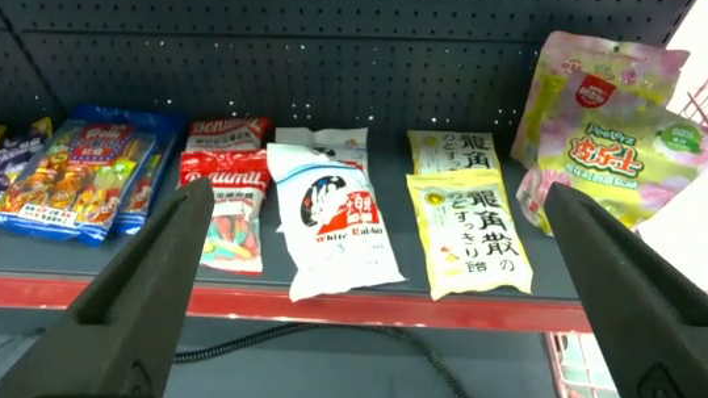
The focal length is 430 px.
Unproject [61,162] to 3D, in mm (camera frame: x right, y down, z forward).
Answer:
(-365, -46, 538)

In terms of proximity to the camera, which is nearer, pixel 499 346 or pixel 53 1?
pixel 53 1

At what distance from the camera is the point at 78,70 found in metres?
0.588

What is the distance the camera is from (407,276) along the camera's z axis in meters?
0.476

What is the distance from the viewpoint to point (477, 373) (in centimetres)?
75.8

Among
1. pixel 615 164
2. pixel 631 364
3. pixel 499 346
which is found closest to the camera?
pixel 631 364

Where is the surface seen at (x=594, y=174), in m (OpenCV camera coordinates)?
(0.256, -0.026, 0.463)

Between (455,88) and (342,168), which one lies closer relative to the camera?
(342,168)

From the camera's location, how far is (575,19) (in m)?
0.521

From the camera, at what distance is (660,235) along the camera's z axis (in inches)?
19.29

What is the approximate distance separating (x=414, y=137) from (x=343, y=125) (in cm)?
10.3

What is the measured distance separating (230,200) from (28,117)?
0.385m

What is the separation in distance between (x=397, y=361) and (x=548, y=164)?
451 mm

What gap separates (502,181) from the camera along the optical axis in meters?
0.559

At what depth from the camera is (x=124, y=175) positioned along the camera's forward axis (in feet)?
1.739

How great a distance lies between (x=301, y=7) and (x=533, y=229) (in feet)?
1.271

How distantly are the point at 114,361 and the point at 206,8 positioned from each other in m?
0.536

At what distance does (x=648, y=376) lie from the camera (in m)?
0.086

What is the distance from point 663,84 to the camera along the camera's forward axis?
50.3cm

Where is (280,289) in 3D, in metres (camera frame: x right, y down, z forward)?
(-0.078, 0.098, 0.463)

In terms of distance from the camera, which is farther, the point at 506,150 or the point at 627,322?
the point at 506,150

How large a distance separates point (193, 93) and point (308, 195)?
25.1 centimetres

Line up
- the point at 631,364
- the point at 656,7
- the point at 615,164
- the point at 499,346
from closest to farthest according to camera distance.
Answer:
the point at 631,364 → the point at 615,164 → the point at 656,7 → the point at 499,346
